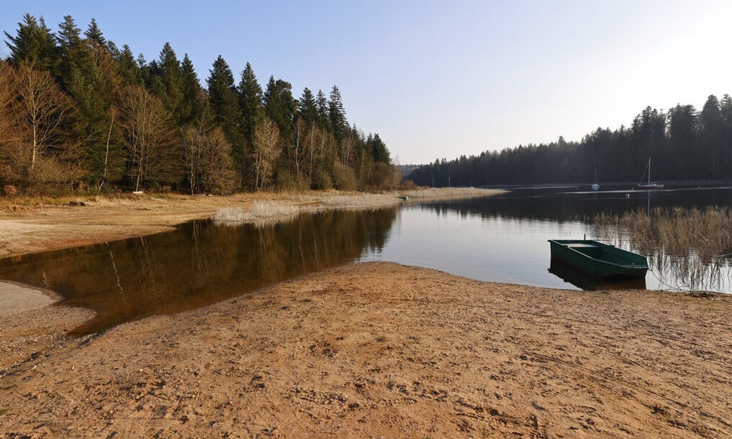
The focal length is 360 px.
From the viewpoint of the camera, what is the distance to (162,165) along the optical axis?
45.2m

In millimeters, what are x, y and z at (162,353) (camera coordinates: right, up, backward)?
(-3453, -2271, -6113)

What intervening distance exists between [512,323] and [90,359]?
25.6ft

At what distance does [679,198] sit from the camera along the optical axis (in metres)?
49.0

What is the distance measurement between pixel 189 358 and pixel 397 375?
338cm

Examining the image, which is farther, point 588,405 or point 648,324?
point 648,324

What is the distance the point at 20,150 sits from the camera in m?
29.3

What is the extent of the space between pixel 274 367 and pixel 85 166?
138 ft

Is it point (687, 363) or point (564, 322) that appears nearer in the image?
point (687, 363)

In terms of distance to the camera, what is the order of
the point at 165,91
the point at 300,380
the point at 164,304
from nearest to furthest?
the point at 300,380 < the point at 164,304 < the point at 165,91

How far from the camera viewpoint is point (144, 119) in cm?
4244

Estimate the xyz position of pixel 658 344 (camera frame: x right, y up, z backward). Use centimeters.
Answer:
(511, -218, -629)

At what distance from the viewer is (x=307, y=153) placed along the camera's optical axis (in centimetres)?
6919

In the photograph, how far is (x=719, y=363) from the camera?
5.50m

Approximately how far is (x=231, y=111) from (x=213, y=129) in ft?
24.5

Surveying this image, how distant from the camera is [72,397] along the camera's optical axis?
4.61m

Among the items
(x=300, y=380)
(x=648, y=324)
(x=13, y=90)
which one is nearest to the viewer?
(x=300, y=380)

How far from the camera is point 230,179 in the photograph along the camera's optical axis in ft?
164

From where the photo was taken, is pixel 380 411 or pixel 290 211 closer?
pixel 380 411

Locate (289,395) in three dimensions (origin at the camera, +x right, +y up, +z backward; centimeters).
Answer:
(-97, -222, -456)

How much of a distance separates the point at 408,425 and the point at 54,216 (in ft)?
110

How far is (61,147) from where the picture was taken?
34.9m

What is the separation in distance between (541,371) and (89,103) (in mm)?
46853
